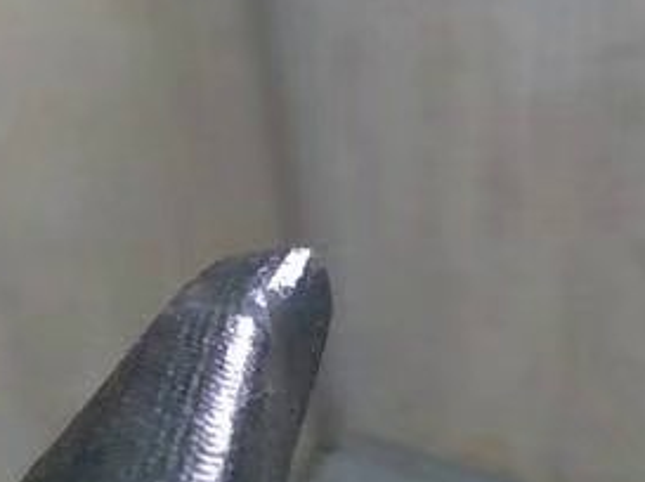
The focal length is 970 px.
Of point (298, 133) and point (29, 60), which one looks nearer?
point (29, 60)

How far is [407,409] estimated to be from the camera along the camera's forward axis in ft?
3.404

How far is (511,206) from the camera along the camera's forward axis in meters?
0.808

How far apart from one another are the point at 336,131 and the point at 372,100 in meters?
0.053

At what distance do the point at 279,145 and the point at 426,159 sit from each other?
133mm

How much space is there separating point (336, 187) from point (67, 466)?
828 mm

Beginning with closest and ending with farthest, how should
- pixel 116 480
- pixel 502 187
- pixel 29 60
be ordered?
pixel 116 480 < pixel 29 60 < pixel 502 187

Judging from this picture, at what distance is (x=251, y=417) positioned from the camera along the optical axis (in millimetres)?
71

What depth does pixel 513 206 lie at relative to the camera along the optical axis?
31.75 inches

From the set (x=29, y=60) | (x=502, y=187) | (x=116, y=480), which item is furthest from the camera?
(x=502, y=187)

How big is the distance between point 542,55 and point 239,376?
2.205 feet

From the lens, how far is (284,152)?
2.862ft

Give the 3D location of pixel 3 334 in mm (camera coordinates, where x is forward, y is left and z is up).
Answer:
(610, 191, -56)

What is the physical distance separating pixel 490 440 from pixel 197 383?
3.186ft

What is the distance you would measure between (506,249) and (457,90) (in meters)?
0.156

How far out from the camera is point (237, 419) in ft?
0.228

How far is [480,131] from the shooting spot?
2.547 feet

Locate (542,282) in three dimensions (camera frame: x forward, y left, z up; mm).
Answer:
(839, -195, -37)

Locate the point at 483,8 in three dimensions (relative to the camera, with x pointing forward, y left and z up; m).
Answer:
(0.707, -0.120, 0.174)

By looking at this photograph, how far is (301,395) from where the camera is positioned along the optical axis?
0.090 meters

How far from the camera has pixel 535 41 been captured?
70.2 centimetres

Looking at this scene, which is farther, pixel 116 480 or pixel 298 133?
pixel 298 133
